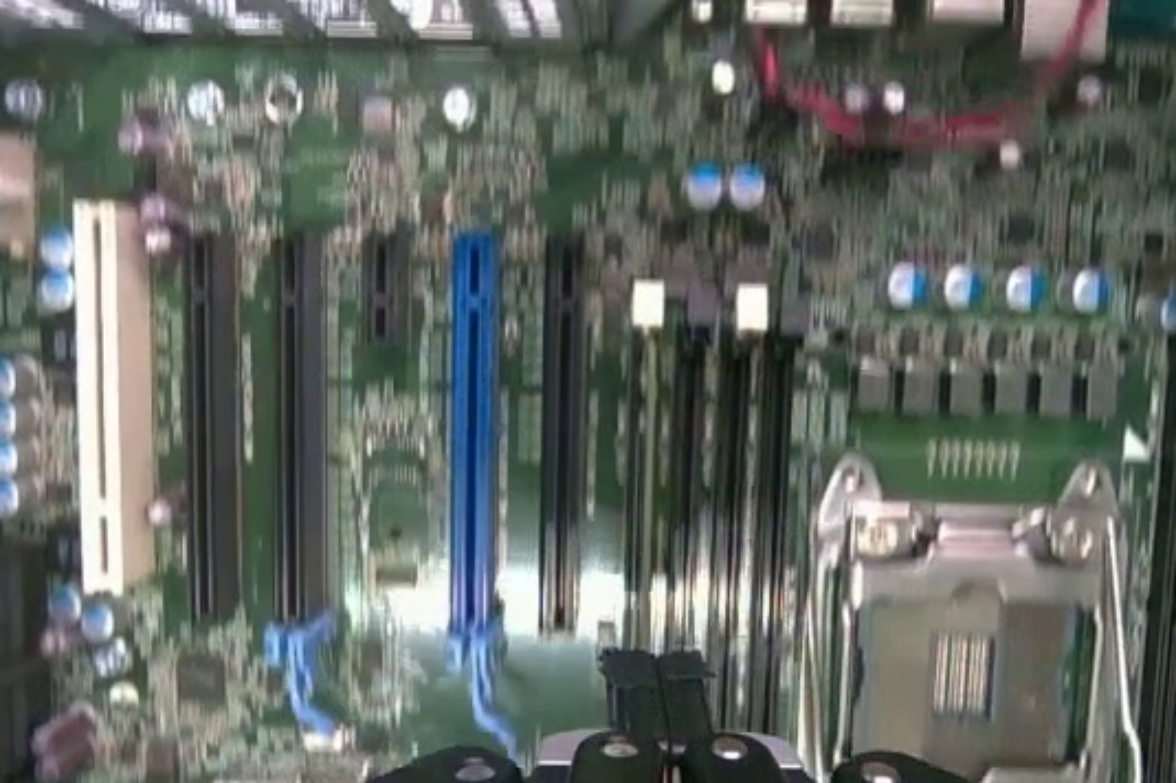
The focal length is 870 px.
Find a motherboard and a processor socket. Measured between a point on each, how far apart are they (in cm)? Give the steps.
Motherboard: at (469, 368), depth: about 19.8 cm
Processor socket: at (968, 625), depth: about 20.2 cm
Difference in the image plane: about 13.1 cm
Depth difference = 20.2 - 19.8 = 0.4 cm
Straight-line distance = sqrt(difference in the image plane^2 + depth difference^2) = sqrt(13.1^2 + 0.4^2) = 13.1 cm
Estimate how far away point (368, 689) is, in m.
0.21
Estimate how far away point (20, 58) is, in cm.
19.7
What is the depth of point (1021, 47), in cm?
16.7
